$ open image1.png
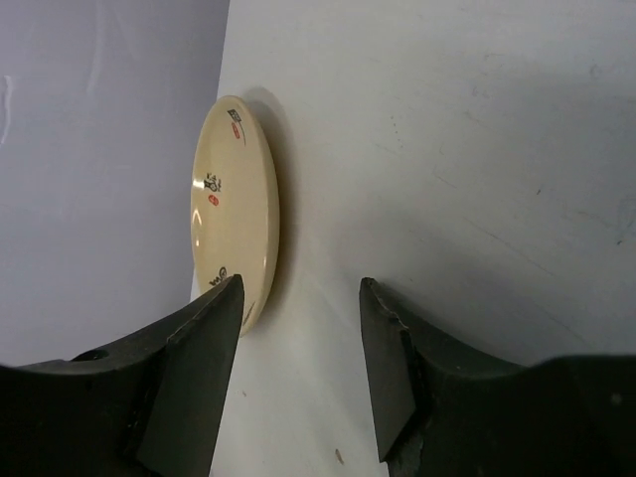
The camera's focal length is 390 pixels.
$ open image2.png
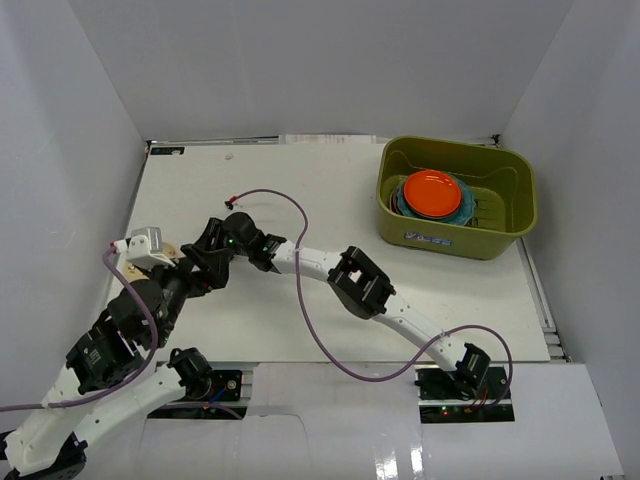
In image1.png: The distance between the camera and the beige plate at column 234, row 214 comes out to 0.264 metres.
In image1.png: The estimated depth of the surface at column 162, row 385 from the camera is 0.074 metres.
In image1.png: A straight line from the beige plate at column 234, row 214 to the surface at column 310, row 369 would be 0.123 metres long.
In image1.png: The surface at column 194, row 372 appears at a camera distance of 0.092 metres.
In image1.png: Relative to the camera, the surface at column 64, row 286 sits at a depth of 0.377 metres.
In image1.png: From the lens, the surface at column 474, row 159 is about 0.106 metres away.
